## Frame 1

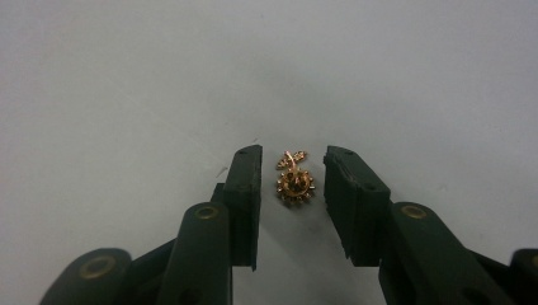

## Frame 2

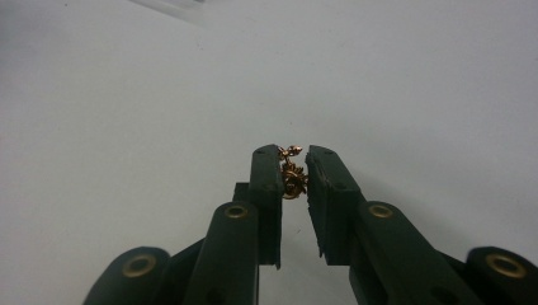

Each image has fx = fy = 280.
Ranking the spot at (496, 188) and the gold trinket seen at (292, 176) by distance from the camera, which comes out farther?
spot at (496, 188)
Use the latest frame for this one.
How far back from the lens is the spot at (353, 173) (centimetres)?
15.1
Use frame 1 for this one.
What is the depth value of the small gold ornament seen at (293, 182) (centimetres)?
10.8
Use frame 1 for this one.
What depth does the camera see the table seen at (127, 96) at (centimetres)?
12.5
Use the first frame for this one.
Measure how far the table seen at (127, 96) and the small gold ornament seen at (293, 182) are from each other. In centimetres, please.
8.5
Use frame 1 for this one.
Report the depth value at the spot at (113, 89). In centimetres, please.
12.7
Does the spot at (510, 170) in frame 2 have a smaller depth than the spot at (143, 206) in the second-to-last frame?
No.
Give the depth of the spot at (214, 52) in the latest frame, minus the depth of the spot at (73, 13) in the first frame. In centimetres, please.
7.3
